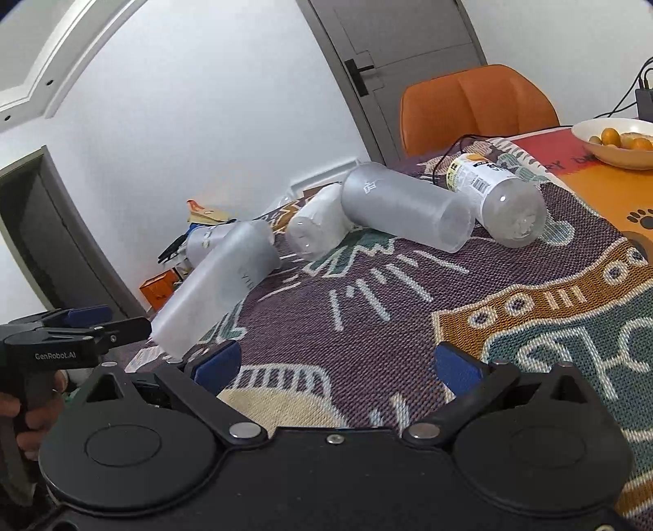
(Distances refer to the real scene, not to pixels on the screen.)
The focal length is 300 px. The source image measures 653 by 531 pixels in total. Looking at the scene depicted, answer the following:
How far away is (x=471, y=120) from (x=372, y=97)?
98.3 centimetres

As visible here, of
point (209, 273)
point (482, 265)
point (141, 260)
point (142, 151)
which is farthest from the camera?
point (141, 260)

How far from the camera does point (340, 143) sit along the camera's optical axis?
5.619 feet

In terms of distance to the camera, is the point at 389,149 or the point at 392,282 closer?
the point at 392,282

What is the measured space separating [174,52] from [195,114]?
1.630 ft

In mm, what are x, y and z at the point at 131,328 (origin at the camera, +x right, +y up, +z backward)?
(-155, -43, -192)

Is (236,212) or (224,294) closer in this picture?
(224,294)

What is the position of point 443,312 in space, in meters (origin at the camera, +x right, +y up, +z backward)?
(0.084, -0.031, -0.223)

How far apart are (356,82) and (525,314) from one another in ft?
5.612

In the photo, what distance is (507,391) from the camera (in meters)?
0.072

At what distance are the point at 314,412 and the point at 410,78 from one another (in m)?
1.771

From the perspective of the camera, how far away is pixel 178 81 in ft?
4.969

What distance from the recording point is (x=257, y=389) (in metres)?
0.240

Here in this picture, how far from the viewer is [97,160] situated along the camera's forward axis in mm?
1794

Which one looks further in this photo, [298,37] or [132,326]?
[298,37]

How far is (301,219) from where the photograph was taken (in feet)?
1.184

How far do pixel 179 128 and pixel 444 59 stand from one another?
172.1 cm

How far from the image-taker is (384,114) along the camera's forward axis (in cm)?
157.4

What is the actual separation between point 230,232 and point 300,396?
237 mm

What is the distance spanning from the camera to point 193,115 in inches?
65.04

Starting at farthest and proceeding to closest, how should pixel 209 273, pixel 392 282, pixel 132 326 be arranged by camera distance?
pixel 209 273
pixel 392 282
pixel 132 326

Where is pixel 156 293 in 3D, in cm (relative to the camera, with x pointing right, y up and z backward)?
(-154.6, -18.2, -232.9)

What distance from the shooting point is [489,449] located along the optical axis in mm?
45
